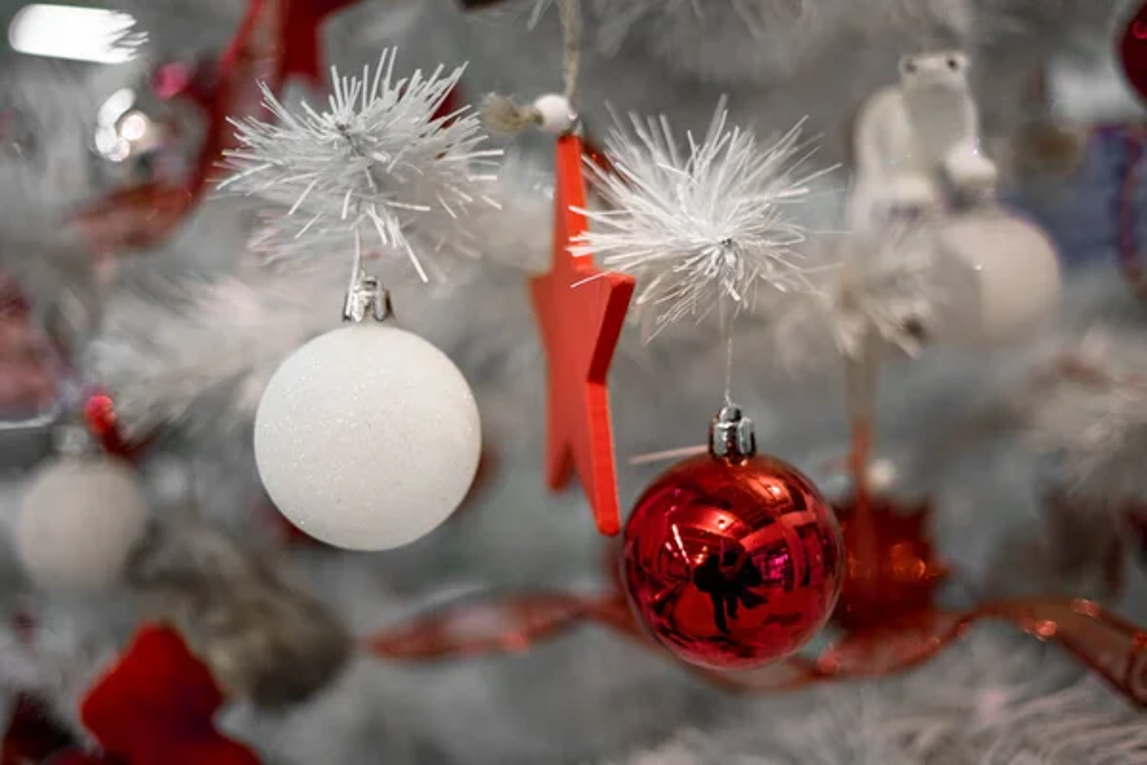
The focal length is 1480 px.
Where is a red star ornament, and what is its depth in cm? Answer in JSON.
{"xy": [580, 347], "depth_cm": 41.0}
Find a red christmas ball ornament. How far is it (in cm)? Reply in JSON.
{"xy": [733, 555], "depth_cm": 38.3}
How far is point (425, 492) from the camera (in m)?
0.383
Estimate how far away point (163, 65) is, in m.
0.582
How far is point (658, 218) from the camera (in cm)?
38.7
